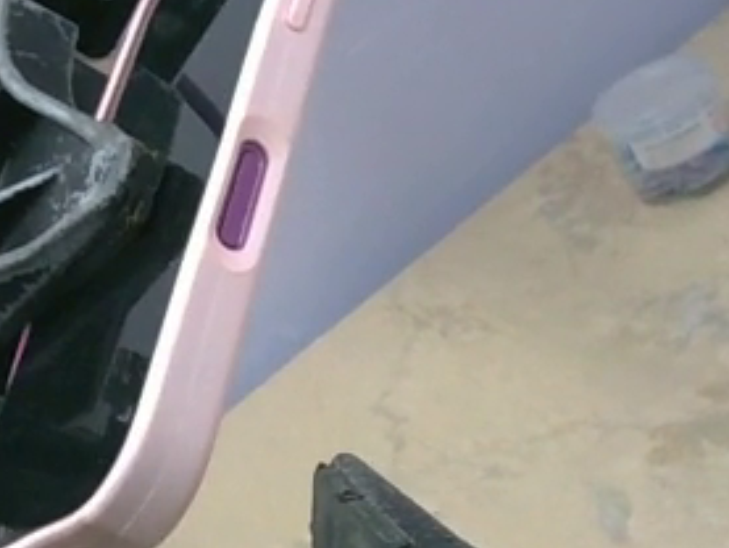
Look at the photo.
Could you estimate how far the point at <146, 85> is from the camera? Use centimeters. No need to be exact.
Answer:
23cm
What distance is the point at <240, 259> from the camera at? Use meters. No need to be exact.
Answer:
0.16m
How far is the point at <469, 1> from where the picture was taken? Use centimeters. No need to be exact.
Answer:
75cm
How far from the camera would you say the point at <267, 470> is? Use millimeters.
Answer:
644mm
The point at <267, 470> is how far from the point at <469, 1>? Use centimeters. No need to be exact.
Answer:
32cm
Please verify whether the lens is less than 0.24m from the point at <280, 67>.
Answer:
yes
